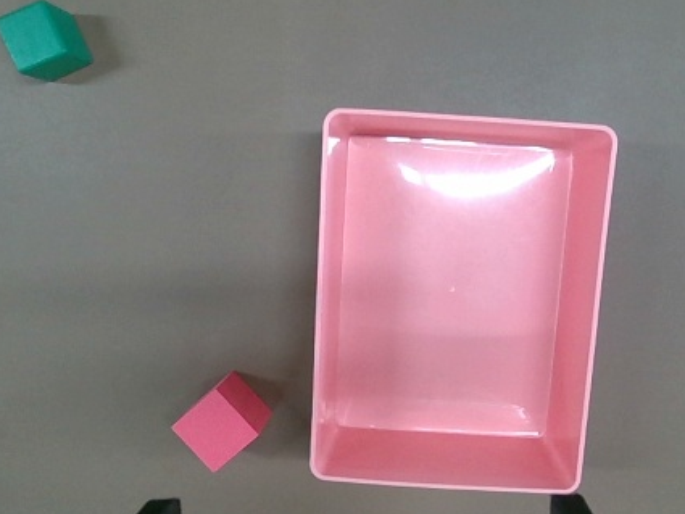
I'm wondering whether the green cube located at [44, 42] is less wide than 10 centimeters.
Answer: yes
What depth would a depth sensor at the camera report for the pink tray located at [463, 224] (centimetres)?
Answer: 61.2
